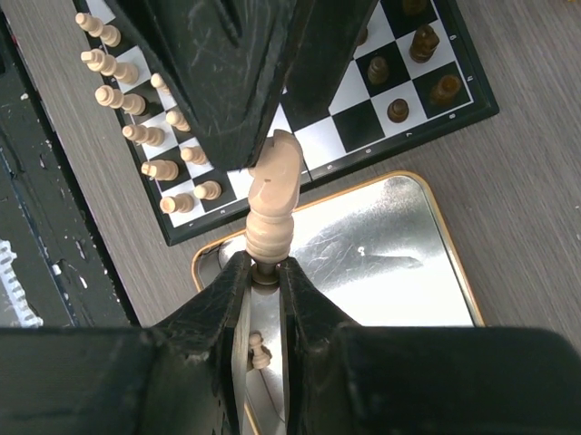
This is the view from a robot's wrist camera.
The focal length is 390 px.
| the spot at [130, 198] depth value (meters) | 0.368 |
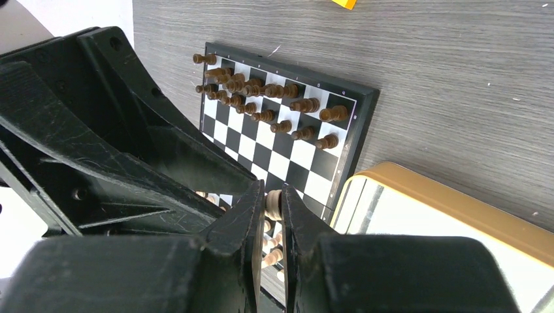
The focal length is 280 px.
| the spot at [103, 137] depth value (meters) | 0.153 |
